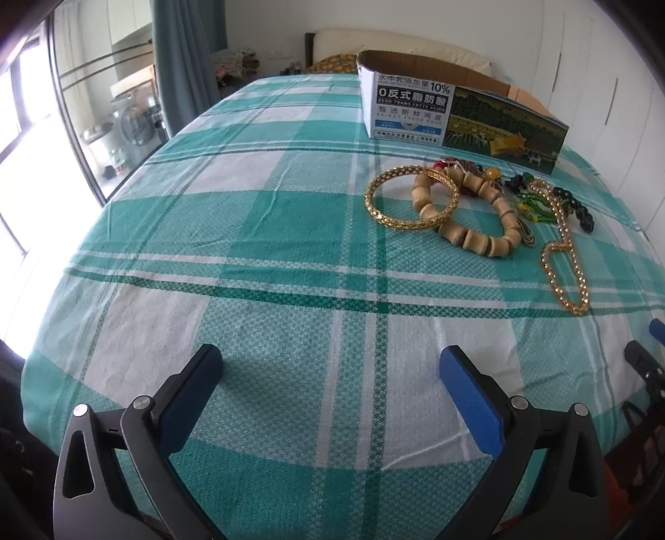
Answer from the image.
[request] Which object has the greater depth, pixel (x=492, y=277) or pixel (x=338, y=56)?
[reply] pixel (x=338, y=56)
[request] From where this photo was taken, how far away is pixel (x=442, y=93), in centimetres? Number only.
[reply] 20.0
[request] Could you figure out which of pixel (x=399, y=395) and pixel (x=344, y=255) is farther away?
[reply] pixel (x=344, y=255)
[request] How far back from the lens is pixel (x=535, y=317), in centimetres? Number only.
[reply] 12.1
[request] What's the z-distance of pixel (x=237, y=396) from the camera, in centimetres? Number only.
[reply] 10.0
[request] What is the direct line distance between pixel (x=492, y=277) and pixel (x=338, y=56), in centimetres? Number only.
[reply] 231.2
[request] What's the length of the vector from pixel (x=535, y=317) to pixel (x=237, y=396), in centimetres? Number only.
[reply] 17.3
